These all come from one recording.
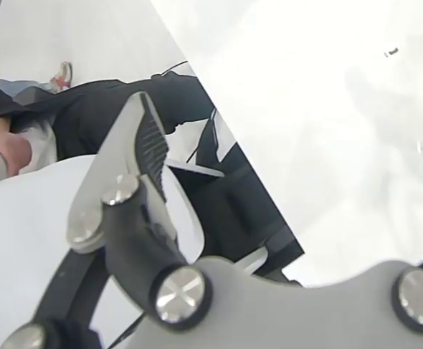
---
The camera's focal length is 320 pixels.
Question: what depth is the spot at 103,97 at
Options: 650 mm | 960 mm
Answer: 960 mm

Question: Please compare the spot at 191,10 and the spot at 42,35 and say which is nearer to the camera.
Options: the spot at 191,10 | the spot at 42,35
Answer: the spot at 191,10

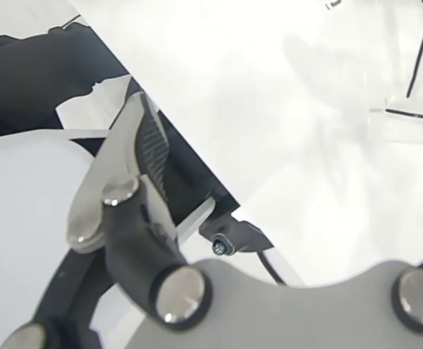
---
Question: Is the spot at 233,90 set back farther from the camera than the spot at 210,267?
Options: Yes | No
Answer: Yes

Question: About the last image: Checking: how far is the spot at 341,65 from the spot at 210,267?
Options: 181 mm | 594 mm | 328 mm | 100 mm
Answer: 181 mm

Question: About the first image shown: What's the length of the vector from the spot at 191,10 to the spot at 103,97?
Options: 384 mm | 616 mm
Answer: 616 mm

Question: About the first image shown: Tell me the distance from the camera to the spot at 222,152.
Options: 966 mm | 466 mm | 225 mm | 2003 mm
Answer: 966 mm

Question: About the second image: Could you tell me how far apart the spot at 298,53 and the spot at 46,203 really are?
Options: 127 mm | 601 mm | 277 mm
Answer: 277 mm

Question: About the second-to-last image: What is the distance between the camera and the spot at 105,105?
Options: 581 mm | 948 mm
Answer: 948 mm

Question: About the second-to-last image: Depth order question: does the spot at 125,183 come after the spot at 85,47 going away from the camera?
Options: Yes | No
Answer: No

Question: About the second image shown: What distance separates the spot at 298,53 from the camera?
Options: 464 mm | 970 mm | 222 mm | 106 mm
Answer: 222 mm

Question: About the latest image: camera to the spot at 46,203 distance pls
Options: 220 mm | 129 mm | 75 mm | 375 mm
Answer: 375 mm

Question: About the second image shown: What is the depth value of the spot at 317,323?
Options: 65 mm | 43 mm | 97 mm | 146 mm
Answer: 65 mm

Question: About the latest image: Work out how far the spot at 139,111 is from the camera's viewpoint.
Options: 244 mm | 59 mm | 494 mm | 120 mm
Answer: 120 mm

